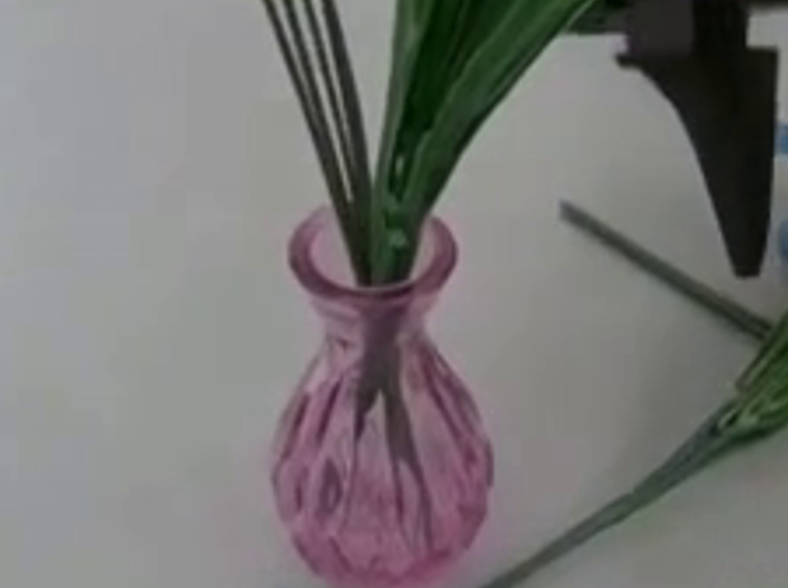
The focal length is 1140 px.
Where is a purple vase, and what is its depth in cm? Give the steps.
Position in the image: (383, 463)
Endpoints: (292, 398), (477, 412)
Size in the image = √((477 - 292)² + (412 - 398)²) = 186 px
Real size ≈ 4.8 cm
Distance from the camera = focal length × real size / size in the image = 1140 × 4.8 / 186 = 29.4 cm
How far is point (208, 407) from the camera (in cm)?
37.5
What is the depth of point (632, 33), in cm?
33.6
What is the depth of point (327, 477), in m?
0.29
